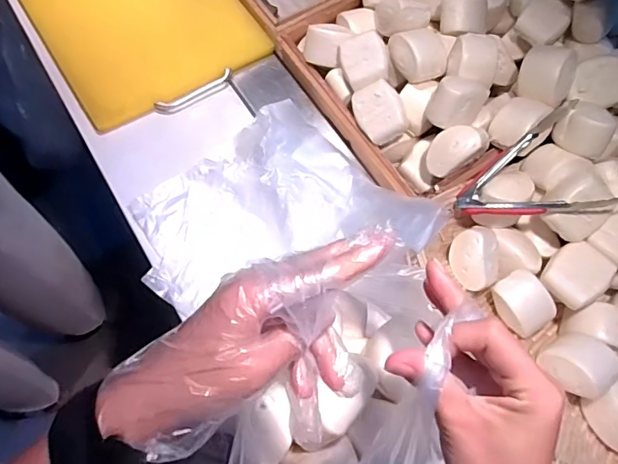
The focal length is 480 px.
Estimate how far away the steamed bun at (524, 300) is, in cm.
66.9
